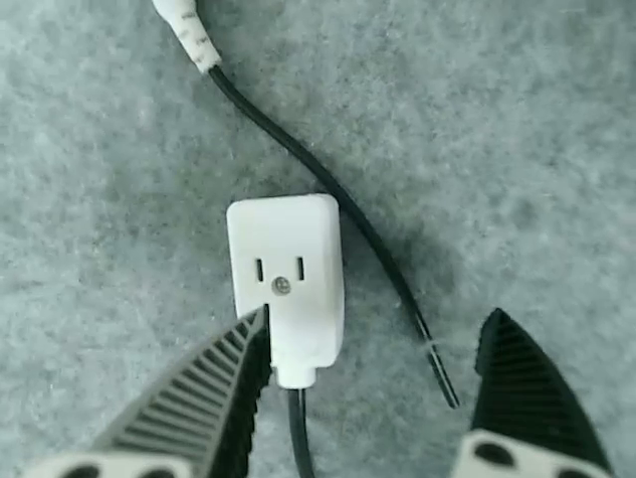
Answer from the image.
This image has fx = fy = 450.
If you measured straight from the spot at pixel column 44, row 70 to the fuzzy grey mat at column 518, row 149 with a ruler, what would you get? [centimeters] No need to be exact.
The distance is about 15 cm.
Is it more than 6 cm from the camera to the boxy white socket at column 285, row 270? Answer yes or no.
yes
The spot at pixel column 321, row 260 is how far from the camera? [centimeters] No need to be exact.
Approximately 13 cm.
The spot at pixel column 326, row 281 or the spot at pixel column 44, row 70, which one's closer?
That would be the spot at pixel column 326, row 281.
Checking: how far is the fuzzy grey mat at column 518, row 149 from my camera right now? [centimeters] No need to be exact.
Around 13 cm.
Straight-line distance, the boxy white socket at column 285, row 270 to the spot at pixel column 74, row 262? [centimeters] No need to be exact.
Roughly 9 cm.
